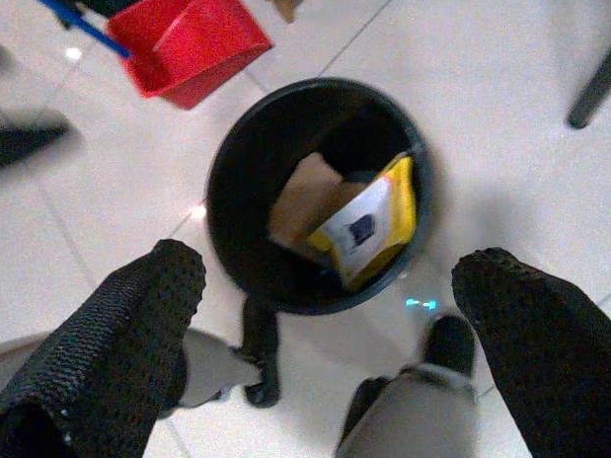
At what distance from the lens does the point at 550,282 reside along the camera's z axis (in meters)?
0.073

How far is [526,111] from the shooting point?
554 mm

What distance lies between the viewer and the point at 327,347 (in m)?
0.621

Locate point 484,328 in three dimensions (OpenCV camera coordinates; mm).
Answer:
(40, 22, 90)

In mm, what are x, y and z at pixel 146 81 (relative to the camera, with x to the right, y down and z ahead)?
(-298, -277, 745)

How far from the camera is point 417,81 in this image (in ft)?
2.031

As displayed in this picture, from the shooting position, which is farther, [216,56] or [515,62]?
[216,56]

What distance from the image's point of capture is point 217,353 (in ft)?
1.522

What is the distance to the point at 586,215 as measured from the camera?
51.5 centimetres

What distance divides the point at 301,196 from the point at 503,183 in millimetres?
284

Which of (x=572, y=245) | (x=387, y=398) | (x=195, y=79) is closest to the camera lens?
(x=387, y=398)

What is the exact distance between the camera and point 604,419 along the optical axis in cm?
6.1

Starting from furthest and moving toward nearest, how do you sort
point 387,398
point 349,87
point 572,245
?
point 572,245 > point 349,87 > point 387,398

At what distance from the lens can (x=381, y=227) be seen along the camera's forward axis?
0.485 meters

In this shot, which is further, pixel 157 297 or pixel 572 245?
pixel 572 245

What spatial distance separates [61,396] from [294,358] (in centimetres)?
61.4

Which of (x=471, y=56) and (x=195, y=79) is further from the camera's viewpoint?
(x=195, y=79)

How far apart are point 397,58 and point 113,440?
2.209 feet

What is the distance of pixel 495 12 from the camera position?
583 mm

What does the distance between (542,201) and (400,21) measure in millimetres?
358

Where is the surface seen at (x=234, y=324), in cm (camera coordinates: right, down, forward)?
(-12.1, 16.3, 68.2)

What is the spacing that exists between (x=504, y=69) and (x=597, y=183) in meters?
0.201
